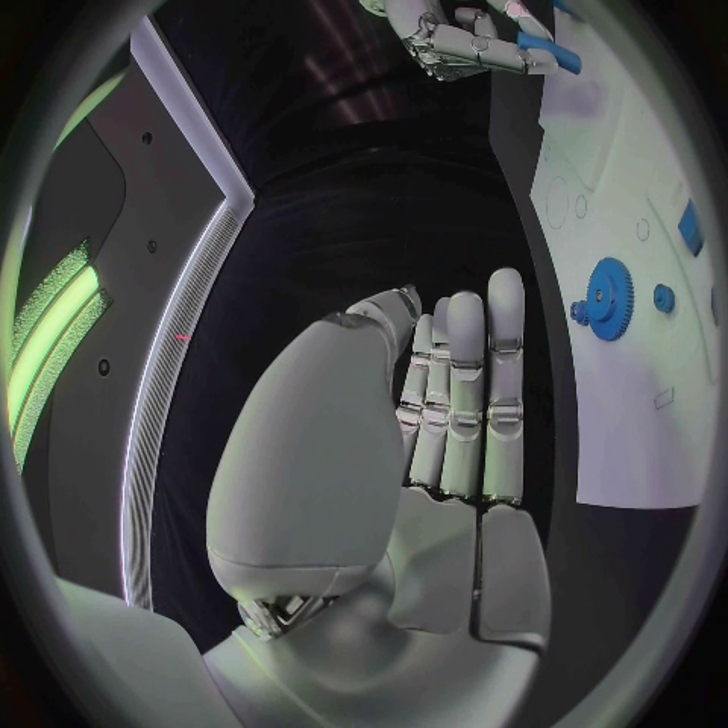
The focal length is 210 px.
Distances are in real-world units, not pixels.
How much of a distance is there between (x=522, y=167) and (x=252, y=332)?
108.1 cm

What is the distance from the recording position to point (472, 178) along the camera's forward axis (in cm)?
73.9

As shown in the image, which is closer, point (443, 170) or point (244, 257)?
point (443, 170)

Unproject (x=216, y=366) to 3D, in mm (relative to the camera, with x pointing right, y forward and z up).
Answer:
(-802, 928, -6)

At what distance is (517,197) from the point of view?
30.8cm

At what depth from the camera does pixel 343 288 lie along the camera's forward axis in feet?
2.591

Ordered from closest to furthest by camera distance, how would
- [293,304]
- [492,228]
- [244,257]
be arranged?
[492,228] < [293,304] < [244,257]

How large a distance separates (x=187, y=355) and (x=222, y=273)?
19.80 inches

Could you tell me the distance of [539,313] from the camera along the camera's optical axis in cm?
52.6

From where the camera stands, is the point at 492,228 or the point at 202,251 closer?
the point at 492,228

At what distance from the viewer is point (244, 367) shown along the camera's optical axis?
33.68 inches

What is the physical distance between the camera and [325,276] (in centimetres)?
83.8

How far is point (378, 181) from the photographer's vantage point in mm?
907

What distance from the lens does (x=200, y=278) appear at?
3.523 feet

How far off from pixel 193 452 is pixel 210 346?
487mm

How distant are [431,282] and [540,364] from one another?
420 mm

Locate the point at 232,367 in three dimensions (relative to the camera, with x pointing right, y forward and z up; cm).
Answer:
(-65.2, 88.2, -1.1)

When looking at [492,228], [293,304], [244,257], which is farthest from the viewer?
[244,257]

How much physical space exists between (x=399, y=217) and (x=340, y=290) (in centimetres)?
36.7

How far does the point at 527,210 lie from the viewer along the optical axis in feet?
0.919

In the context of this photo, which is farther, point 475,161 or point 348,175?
point 348,175

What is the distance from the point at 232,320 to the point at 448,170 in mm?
1273

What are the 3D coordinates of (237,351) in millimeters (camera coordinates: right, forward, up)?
(-637, 900, 55)
